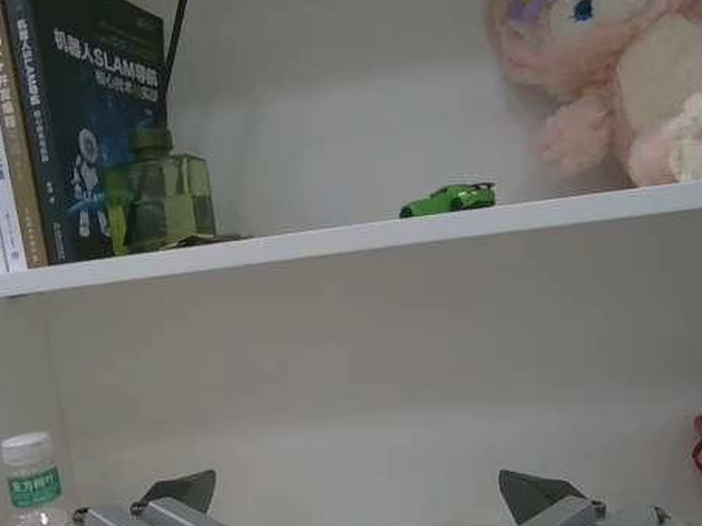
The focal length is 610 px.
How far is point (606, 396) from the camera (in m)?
0.656
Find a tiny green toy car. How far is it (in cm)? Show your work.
Location: (449, 198)
Edge pixels: (405, 204), (494, 192)
Span in the image = √((494 − 405)² + (204 − 192)²) = 90 px
Actual span ≈ 7.3 cm
Distance = focal length × actual span / span in the image = 610 × 7.3 / 90 = 49.5 cm
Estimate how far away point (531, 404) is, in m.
0.668
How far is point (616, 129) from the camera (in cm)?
54.1
